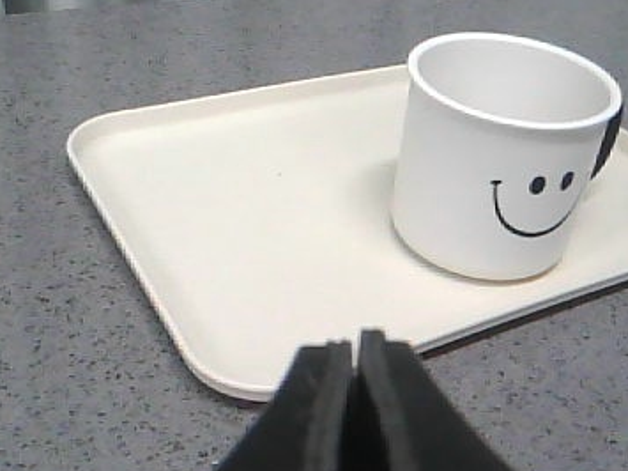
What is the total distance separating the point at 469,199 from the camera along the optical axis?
0.364 metres

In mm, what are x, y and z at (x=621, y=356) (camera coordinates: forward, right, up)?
(365, 130, -51)

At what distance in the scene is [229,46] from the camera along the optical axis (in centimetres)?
58.2

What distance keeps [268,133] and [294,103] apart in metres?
0.039

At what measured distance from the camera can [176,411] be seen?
0.321m

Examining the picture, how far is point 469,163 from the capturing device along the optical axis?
353mm

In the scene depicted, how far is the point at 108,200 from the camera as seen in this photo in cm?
42.0

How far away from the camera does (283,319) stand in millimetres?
363

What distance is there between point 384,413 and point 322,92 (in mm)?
440

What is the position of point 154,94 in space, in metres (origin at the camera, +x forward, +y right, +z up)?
(0.517, -0.094, 0.084)

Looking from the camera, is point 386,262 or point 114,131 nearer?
point 386,262

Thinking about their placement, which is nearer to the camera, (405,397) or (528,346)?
(405,397)

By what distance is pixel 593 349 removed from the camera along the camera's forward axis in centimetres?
36.7

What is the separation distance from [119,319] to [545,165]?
0.184 m

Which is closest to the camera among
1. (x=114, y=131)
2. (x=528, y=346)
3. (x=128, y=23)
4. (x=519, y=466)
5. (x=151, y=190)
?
(x=519, y=466)

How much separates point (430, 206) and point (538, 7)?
0.385m

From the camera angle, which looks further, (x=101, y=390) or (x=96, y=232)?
(x=96, y=232)

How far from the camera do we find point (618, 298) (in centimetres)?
39.7

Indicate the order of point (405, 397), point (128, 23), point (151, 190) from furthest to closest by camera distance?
point (128, 23) > point (151, 190) > point (405, 397)

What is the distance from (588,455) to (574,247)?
128 mm

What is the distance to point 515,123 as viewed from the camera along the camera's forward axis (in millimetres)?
337

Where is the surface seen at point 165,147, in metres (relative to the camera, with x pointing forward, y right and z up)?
(0.463, -0.079, 0.047)

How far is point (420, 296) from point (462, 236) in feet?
0.106
